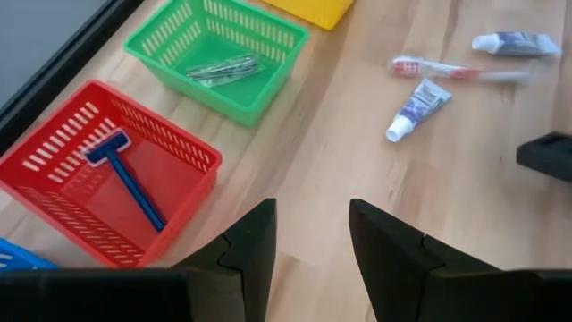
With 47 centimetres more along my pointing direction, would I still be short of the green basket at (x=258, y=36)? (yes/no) no
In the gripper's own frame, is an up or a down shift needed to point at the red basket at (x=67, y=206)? You'd move down.
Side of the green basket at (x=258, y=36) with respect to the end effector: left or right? Left!
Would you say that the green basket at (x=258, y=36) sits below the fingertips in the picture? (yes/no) No.
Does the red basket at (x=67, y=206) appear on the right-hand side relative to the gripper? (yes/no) no
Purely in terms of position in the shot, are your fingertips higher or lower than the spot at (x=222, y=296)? The fingertips are higher in the shot.
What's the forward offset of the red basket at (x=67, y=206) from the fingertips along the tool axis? Estimated 5.1 inches.
